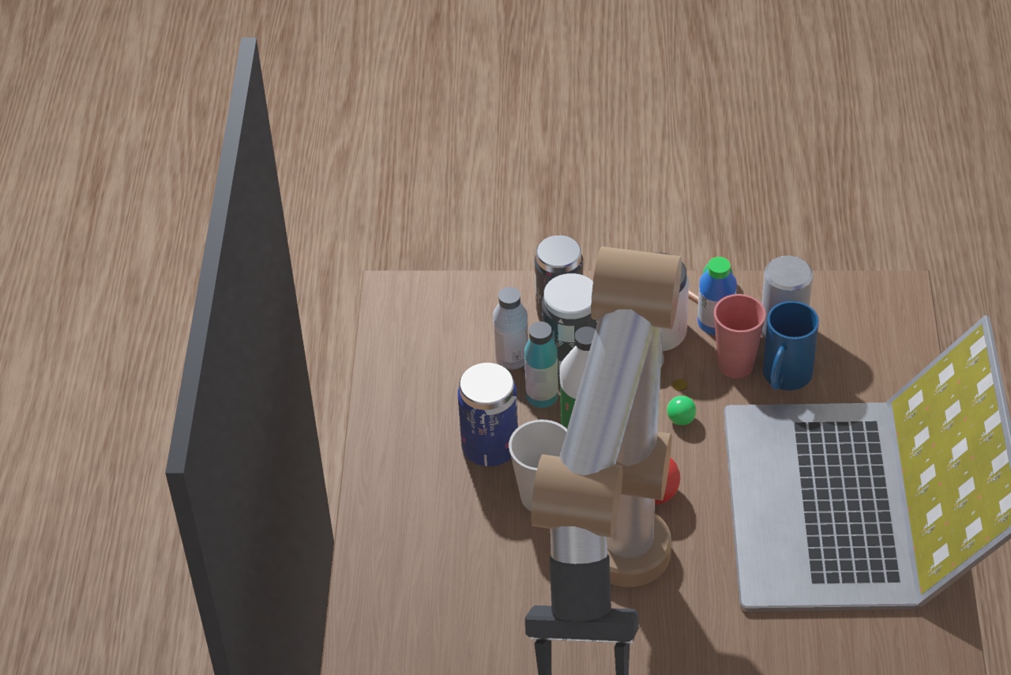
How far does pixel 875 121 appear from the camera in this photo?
167.61 inches

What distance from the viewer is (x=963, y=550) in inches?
102.66

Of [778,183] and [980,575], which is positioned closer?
[980,575]

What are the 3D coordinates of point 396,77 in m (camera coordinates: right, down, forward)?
(-0.225, -0.538, 4.392)

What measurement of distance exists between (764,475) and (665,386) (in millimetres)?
208

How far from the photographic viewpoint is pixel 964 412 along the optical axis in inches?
106.53

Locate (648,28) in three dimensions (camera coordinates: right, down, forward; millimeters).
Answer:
(302, -650, 4470)

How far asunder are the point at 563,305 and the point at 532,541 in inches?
12.65

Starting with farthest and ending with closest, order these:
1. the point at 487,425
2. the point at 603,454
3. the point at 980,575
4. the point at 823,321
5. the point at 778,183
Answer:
the point at 778,183
the point at 980,575
the point at 823,321
the point at 487,425
the point at 603,454

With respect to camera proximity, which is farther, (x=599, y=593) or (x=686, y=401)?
(x=686, y=401)

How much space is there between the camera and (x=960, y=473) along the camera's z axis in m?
2.668

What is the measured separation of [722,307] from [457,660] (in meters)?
0.620

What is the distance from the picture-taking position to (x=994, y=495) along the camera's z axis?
2.592 meters

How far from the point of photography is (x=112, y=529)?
3634 millimetres

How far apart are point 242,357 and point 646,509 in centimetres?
54.2

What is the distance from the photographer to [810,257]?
13.161 ft

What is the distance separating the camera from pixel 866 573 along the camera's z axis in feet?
8.808
